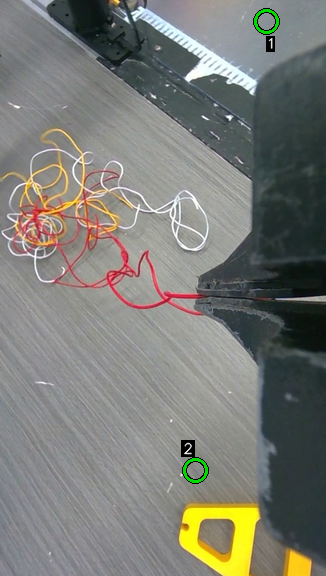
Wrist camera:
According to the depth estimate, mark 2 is 0.36 m from the camera.
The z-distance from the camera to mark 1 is 0.52 m.
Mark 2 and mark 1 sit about 0.65 m from each other.
